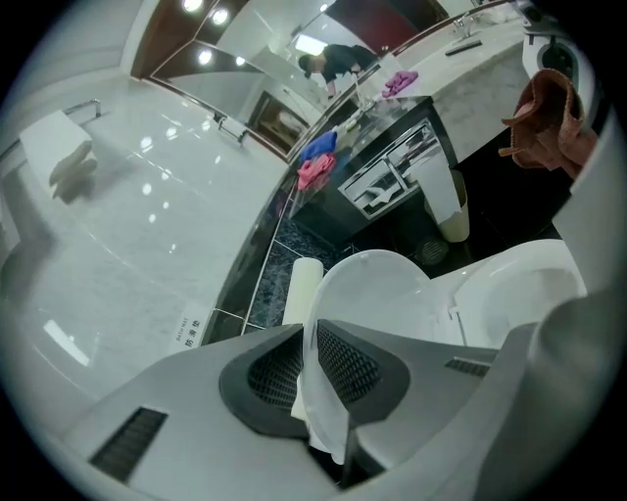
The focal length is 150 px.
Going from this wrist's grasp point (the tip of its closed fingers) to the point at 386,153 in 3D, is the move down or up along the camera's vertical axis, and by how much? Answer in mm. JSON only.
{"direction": "up", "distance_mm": 294}

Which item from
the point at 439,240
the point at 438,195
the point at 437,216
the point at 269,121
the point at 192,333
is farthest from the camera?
the point at 439,240

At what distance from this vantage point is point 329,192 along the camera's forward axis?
419 mm

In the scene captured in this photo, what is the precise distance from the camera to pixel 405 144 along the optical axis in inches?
11.31

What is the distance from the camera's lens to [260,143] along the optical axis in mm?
605

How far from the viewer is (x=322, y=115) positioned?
65.8 centimetres

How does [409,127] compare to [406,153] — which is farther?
[406,153]

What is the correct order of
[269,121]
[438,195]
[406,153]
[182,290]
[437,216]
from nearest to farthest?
[182,290]
[406,153]
[438,195]
[437,216]
[269,121]

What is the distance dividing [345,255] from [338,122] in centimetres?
74.4

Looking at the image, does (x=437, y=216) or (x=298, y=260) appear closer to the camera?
(x=298, y=260)

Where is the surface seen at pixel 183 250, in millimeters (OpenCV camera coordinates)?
(-244, 6, 234)

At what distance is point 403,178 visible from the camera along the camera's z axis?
1.162 feet

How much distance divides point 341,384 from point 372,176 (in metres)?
0.44

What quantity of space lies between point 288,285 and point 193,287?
214 millimetres

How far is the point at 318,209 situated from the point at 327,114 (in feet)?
2.12

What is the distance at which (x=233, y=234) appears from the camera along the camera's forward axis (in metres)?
0.33

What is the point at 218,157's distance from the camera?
39.8cm

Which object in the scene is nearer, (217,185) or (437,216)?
(217,185)

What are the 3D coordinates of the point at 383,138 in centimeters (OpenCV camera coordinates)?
(17.7, -26.5, 28.9)

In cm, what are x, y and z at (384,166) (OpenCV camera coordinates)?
(19.7, -21.6, 34.1)

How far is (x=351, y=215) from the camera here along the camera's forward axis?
1.560 feet

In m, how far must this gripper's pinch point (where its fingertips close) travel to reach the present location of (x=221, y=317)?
0.22

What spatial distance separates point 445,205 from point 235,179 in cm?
67.4

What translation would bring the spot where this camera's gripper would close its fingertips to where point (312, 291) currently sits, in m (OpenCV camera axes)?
(-0.005, 0.043, 0.211)

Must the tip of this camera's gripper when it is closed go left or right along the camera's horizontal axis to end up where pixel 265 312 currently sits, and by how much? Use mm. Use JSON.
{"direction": "left", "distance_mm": 103}

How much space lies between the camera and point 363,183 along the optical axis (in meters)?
0.39

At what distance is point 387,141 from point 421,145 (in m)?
0.10
